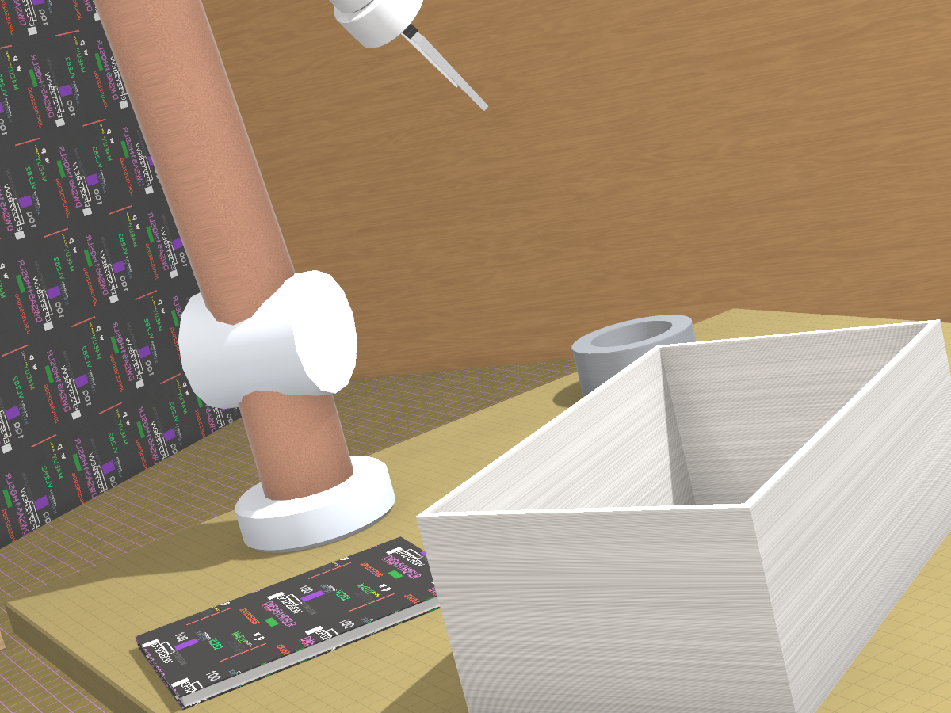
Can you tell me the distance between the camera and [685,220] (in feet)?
15.040

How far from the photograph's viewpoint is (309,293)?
1275mm

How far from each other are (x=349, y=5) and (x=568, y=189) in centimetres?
318.1

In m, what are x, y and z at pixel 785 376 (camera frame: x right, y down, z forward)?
(0.204, 0.013, 1.087)

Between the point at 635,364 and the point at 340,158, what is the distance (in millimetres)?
4125

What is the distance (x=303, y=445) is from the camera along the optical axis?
1295mm

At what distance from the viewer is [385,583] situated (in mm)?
1140

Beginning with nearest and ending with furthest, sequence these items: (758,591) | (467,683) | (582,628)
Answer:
1. (758,591)
2. (582,628)
3. (467,683)

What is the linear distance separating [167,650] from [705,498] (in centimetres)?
38.4

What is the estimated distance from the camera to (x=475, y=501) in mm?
939

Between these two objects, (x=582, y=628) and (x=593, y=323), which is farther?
(x=593, y=323)

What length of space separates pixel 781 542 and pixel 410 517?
20.86 inches

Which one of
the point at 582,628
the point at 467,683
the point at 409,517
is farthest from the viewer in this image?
the point at 409,517

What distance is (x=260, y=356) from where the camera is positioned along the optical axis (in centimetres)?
126.1

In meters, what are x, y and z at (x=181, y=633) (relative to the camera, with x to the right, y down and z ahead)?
(-0.203, 0.192, 1.144)

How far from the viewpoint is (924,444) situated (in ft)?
3.229

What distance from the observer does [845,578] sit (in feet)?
2.862

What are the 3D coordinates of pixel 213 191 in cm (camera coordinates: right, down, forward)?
(-19.6, -12.4, 123.5)

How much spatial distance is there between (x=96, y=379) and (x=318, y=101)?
1.106 metres

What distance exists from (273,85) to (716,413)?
13.908ft

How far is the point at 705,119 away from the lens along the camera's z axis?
4.456 metres

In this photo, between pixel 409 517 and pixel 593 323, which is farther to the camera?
pixel 593 323

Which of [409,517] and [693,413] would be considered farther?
[409,517]
